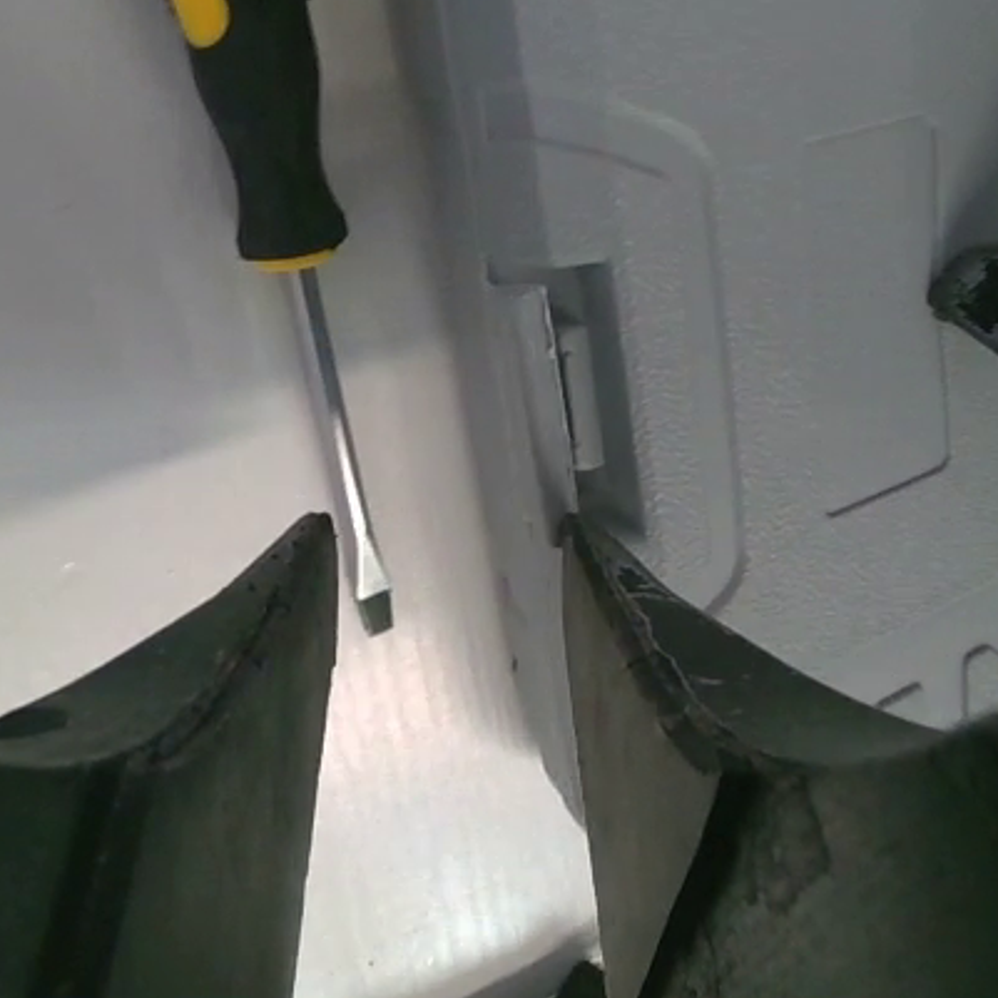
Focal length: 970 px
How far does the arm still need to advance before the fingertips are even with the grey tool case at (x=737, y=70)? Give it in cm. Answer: 5.0 cm
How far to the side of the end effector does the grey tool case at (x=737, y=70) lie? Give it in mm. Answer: 44 mm right
